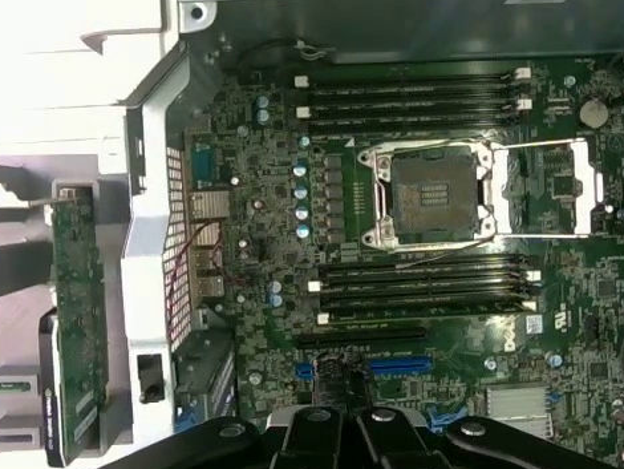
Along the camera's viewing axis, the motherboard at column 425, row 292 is 0.361 m out.
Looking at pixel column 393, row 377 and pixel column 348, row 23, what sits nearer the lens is pixel column 348, row 23.
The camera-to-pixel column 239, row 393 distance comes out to 0.366 m.
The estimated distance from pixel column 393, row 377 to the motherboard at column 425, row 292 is 0.064 m.
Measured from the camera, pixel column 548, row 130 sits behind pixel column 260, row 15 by 0.129 m.
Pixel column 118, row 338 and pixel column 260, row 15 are 0.255 m apart.
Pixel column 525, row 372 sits 0.368 m from the camera.
